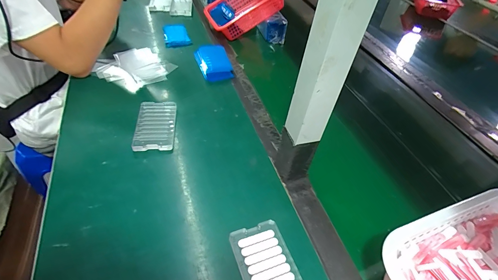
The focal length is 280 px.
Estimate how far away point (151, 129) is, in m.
0.51
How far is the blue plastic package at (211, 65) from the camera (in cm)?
69.1
